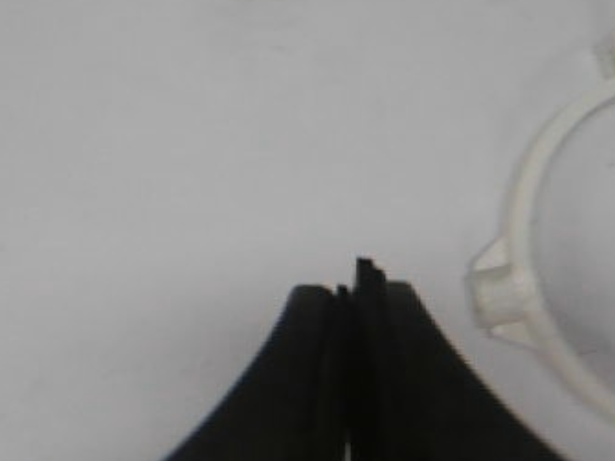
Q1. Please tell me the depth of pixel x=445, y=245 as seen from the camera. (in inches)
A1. 11.8 in

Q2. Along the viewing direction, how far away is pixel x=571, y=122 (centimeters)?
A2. 28.9 cm

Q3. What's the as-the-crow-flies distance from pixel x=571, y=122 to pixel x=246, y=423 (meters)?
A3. 0.229 m

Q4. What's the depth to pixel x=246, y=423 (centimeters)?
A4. 8.6 cm

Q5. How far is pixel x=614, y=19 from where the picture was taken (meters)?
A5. 0.313 m

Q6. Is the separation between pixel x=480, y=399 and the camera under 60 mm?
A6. no

